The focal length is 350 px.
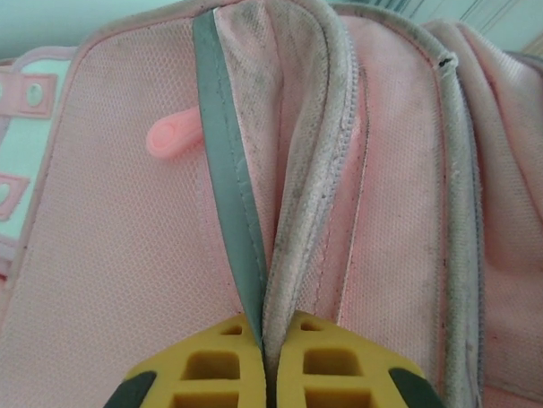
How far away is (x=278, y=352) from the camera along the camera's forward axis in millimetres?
72

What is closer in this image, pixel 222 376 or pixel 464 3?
pixel 222 376

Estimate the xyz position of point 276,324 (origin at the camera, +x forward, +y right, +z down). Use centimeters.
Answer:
(7.6, 0.1, 2.6)

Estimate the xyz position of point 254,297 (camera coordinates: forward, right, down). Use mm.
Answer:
(83, -4, 22)

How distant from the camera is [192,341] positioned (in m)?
0.075

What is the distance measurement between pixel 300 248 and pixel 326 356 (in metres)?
0.023

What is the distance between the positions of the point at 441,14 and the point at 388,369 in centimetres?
68.0

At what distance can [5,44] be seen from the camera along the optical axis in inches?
13.02

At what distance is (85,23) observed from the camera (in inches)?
14.41

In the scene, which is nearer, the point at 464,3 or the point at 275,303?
the point at 275,303

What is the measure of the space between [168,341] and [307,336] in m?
0.063

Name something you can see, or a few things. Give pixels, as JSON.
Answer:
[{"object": "grey trim strip", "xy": [223, 185]}]

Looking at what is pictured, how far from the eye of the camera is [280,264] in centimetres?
7.9

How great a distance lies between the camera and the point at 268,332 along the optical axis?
0.079 m

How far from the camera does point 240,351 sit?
0.071 m

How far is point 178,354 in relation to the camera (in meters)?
0.070

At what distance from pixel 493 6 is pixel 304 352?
2.142 ft

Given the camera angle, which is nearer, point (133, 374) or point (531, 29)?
point (133, 374)
